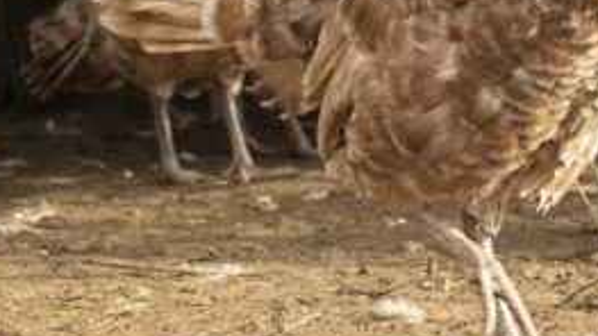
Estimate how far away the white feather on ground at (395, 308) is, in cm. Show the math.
Edge pixels: (371, 306), (427, 315)
Physical span ≈ 15.4 cm
Apparent span = √((427 − 371)² + (315 − 306)²) = 57 px
Focal length ≈ 1960 px
Depth = focal length × physical span ÷ apparent span = 1960 × 15.4 ÷ 57 = 529.5 cm
